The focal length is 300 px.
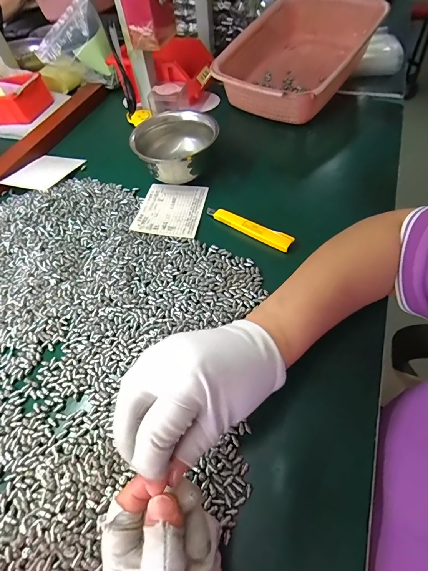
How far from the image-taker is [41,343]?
33.2 centimetres

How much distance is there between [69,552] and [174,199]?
39.5cm

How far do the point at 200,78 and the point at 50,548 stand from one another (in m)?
0.694

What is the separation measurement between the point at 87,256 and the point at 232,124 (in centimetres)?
34.9

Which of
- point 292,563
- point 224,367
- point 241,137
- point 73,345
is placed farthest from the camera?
point 241,137

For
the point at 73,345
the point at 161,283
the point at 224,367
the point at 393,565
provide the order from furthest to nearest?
the point at 161,283
the point at 73,345
the point at 393,565
the point at 224,367

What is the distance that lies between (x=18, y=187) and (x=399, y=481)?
0.584 metres

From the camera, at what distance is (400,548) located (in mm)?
211

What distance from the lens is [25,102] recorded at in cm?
54.3

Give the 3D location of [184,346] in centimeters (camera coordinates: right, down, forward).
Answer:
(-1.9, 3.9, 19.6)

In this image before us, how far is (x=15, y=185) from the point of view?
1.539 feet

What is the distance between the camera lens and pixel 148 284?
366mm

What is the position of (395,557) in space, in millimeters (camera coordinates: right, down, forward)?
(126, 189, 211)

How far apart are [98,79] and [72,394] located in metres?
0.657

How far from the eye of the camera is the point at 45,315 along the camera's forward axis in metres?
0.345

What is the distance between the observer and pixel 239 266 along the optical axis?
368mm

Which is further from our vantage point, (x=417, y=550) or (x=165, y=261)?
(x=165, y=261)

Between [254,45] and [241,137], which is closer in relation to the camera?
[241,137]

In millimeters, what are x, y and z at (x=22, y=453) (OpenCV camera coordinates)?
(-172, 151, 272)

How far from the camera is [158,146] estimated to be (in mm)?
453

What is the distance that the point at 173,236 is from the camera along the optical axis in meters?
0.404

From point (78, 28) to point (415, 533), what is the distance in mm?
831
